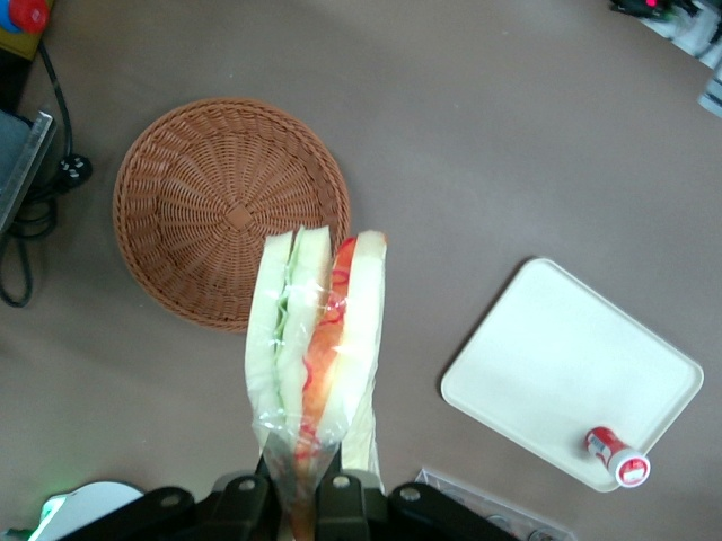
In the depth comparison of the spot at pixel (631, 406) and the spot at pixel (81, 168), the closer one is the spot at pixel (81, 168).
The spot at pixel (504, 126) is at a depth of 23.8 inches.
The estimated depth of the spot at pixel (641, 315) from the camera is 26.7 inches.
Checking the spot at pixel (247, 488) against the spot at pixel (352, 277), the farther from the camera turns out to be the spot at pixel (352, 277).
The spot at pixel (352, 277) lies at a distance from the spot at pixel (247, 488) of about 2.8 inches.
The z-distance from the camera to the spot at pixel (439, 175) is 24.0 inches.
